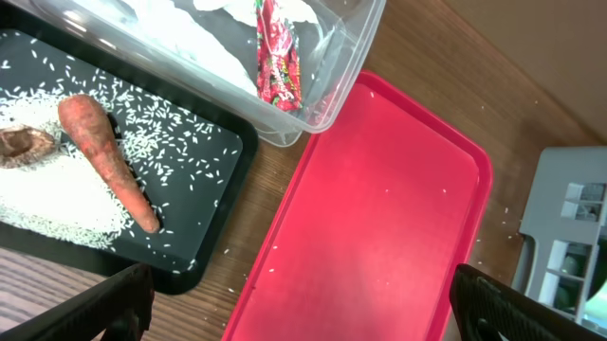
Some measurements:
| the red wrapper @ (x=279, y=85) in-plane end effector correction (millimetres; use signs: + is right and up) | [-29, 4] |
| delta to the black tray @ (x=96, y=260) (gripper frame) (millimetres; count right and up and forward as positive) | [-200, -134, 154] |
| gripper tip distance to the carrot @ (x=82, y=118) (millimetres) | 274 |
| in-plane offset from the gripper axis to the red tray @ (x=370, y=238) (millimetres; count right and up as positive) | [89, -189] |
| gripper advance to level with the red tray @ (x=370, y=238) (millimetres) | 260 |
